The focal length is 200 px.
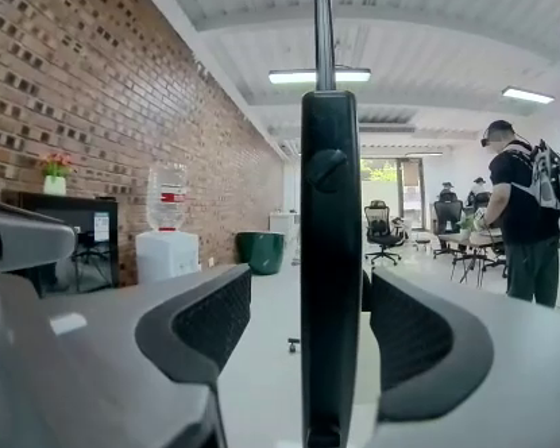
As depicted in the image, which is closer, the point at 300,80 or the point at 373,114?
the point at 300,80

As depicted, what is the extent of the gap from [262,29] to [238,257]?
2.44m

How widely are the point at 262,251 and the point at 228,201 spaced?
2.306ft

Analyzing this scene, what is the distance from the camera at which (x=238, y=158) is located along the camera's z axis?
8.066ft

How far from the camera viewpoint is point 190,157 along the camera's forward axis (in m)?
1.57

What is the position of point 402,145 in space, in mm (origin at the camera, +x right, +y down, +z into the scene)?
(2687, -1638, 3707)

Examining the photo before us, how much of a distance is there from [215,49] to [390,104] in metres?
2.42

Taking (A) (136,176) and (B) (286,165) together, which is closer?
(A) (136,176)

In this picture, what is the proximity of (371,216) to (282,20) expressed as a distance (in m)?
2.94

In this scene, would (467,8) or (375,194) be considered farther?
(375,194)

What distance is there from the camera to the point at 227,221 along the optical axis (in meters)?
2.31

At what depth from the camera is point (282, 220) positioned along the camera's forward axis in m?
3.81

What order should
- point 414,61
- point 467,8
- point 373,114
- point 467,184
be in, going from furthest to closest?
point 467,184
point 373,114
point 414,61
point 467,8

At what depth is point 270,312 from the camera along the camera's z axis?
5.776 ft

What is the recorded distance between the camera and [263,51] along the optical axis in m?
1.66

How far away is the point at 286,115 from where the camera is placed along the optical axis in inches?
127.19

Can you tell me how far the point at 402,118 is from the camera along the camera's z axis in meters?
2.99

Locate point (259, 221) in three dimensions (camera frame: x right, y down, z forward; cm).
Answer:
(-32.5, -2.8, 334.4)

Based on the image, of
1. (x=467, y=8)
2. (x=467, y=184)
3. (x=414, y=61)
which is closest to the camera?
(x=467, y=8)

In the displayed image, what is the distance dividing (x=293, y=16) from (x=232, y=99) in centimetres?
120.2

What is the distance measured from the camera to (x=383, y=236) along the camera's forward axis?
9.909 feet

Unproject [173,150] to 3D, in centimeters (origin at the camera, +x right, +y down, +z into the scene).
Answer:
(-78.3, -48.7, 135.2)

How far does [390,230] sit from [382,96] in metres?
2.25
